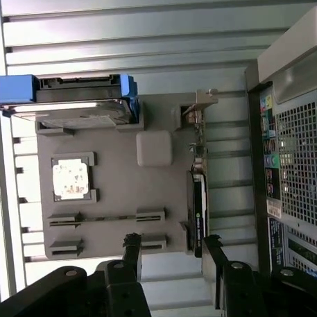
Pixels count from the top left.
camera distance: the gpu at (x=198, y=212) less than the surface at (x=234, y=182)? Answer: Yep.
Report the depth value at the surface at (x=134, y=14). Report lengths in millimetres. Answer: 362 millimetres.
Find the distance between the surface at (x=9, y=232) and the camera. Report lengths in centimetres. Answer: 36 centimetres.
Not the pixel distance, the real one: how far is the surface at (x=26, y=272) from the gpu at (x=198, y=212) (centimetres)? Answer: 26 centimetres.
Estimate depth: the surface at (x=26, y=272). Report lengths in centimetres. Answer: 36 centimetres.
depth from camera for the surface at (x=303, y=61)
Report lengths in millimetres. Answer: 237 millimetres.
